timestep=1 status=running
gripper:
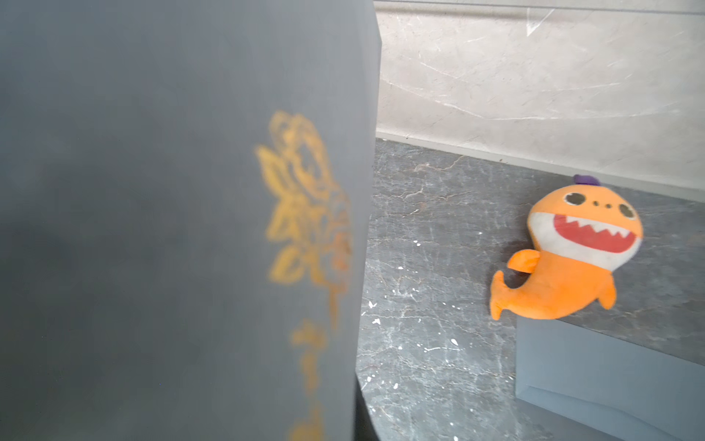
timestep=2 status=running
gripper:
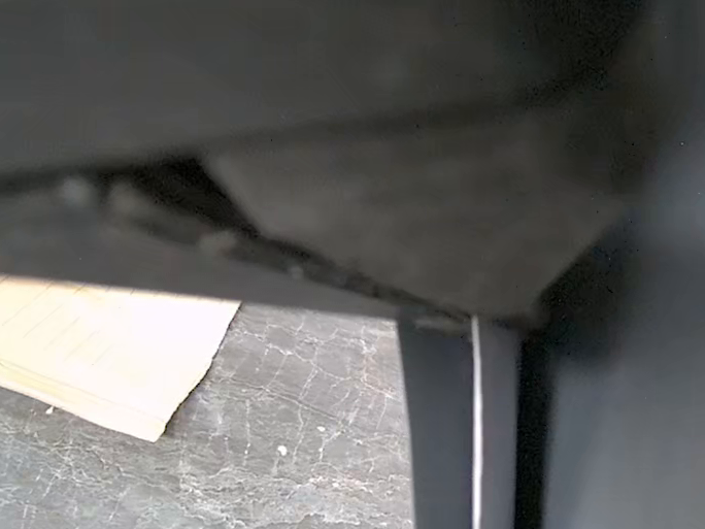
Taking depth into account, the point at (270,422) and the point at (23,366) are 12.2 centimetres apart.
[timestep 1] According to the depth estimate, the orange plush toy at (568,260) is 33.0 centimetres from the camera.
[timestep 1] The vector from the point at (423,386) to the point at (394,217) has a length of 24.8 centimetres.
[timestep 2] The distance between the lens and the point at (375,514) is 40.6 centimetres.
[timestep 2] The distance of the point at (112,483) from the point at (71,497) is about 1.9 centimetres.
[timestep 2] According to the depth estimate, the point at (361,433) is 44.2 centimetres from the camera.
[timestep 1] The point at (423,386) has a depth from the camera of 33.2 centimetres.
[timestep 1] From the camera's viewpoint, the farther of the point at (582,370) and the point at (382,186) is the point at (382,186).
